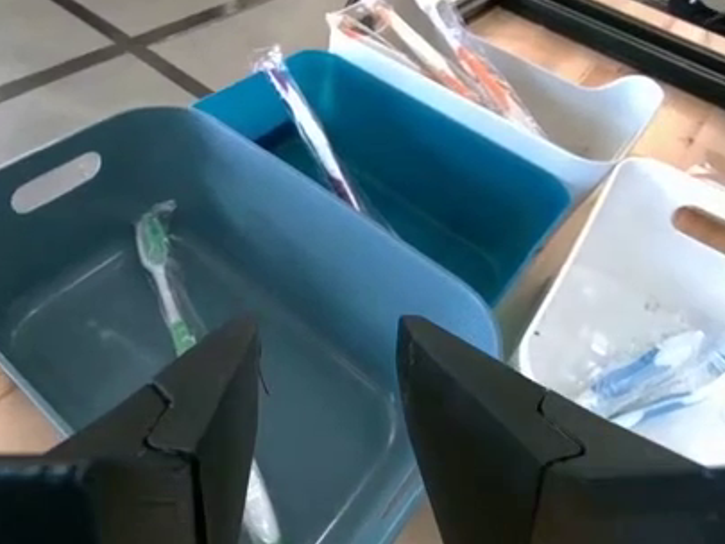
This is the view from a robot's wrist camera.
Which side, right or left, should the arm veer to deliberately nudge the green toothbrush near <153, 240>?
left

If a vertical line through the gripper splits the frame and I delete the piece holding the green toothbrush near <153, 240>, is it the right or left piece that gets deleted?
left

